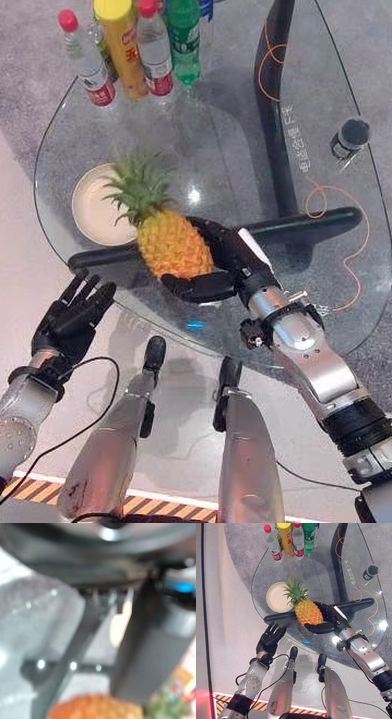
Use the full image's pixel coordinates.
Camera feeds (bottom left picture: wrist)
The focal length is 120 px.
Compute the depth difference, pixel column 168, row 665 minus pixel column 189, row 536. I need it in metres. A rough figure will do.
0.03 m
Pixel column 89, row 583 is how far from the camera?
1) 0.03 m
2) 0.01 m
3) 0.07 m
3
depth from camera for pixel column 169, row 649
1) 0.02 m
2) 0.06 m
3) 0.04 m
2
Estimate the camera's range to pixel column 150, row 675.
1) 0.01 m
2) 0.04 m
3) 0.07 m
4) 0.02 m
3
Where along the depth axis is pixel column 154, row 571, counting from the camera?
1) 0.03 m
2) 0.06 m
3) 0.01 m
2
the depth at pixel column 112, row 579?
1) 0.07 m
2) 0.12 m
1
